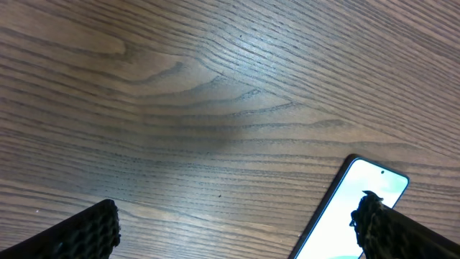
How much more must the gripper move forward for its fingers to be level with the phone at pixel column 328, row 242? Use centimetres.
Approx. 9.5 cm.

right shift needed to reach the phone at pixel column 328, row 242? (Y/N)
Y

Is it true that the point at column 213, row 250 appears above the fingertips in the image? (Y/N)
N.

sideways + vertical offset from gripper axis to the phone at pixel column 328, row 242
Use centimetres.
10.1 cm to the right and 13.8 cm down.

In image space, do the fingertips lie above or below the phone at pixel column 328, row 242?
Above.

